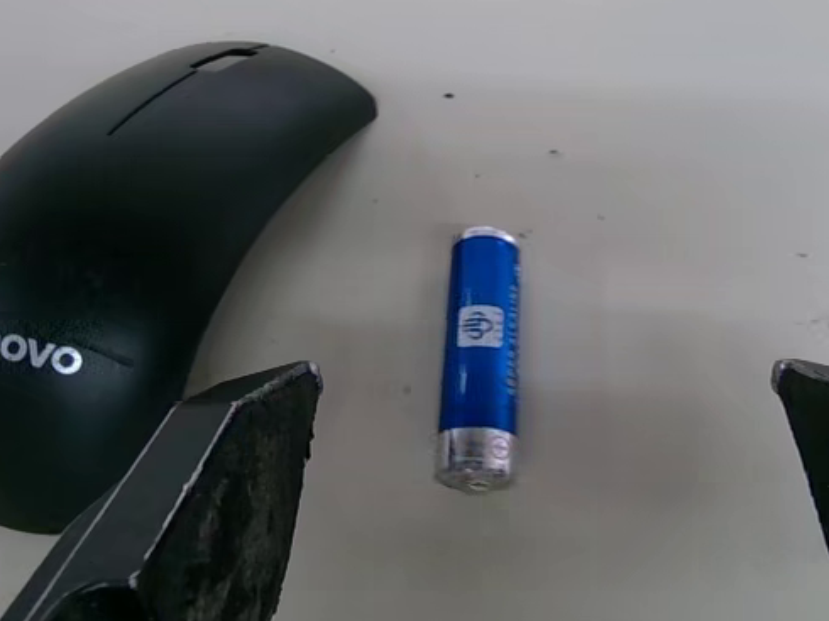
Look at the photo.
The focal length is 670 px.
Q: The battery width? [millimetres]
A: About 14 millimeters
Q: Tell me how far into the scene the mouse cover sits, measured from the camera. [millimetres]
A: About 111 millimeters
